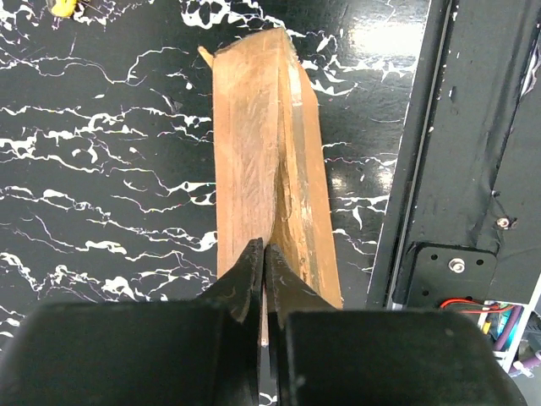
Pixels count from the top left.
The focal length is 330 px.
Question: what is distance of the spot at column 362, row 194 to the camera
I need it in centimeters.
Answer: 30.9 cm or so.

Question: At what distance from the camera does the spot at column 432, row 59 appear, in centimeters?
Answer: 26.3 cm or so.

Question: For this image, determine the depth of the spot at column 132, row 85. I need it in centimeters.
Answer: I'd estimate 31.4 cm.

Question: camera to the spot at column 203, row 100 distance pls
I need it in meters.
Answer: Roughly 0.306 m.

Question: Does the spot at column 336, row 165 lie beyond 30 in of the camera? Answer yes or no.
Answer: No

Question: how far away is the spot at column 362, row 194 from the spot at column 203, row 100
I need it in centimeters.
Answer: Somewhere around 17.2 cm.

